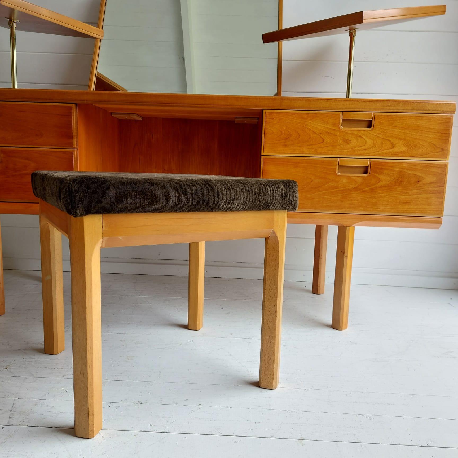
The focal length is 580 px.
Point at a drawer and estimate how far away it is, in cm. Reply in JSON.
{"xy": [357, 134], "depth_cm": 139.0}
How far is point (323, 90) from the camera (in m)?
1.93
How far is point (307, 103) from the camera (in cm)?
138.1
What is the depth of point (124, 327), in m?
1.50
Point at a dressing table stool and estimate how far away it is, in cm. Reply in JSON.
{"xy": [150, 224], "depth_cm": 101.2}
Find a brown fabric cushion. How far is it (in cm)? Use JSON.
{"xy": [159, 193], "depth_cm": 99.1}
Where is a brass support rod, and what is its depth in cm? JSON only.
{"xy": [350, 62], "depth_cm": 152.5}
